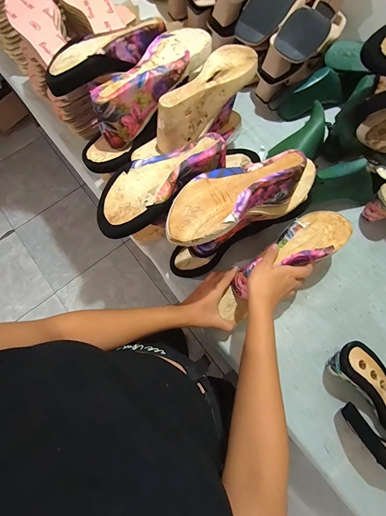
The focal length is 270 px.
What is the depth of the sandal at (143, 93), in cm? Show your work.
Opposite edges: (205, 31), (102, 134)
Real size ≈ 24.4 cm
Apparent size = √((205 - 102)² + (134 - 31)²) = 146 px
Depth = focal length · real size / apparent size = 270 · 24.4 / 146 = 45.1 cm
